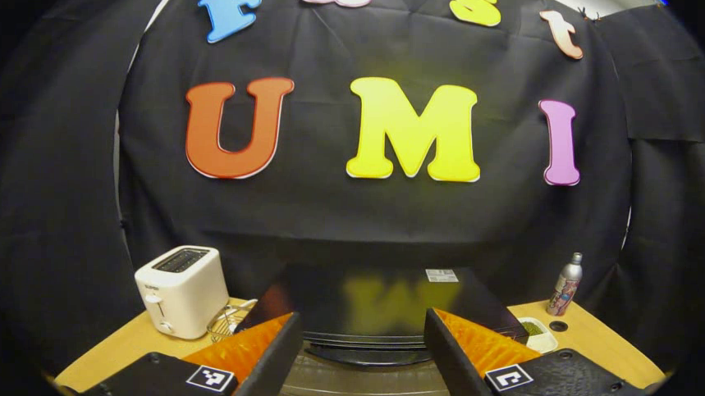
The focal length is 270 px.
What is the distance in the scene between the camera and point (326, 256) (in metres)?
0.583

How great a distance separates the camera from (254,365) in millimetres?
80

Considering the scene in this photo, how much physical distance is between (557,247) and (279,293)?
29.68 inches

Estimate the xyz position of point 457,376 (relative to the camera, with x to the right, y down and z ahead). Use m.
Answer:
(0.041, 0.082, 0.076)

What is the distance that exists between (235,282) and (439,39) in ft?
3.091

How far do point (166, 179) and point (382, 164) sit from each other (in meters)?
0.567

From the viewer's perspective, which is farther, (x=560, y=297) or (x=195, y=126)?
(x=195, y=126)

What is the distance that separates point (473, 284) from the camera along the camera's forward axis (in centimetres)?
32.4

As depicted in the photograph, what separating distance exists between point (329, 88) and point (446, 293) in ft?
1.837

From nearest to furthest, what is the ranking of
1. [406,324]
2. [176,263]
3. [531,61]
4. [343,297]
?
[406,324], [343,297], [176,263], [531,61]

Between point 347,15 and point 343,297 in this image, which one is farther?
point 347,15

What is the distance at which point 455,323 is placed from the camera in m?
0.114

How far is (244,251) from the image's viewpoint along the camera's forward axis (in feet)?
1.927

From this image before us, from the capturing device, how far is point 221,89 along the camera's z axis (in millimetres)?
570

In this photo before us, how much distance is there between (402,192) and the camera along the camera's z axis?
22.90 inches

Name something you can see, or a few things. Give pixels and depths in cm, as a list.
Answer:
- black electric oven (377, 314): 26.1 cm

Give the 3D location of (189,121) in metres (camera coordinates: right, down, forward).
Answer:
(-0.431, -0.228, 0.565)

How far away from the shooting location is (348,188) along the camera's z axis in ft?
1.914
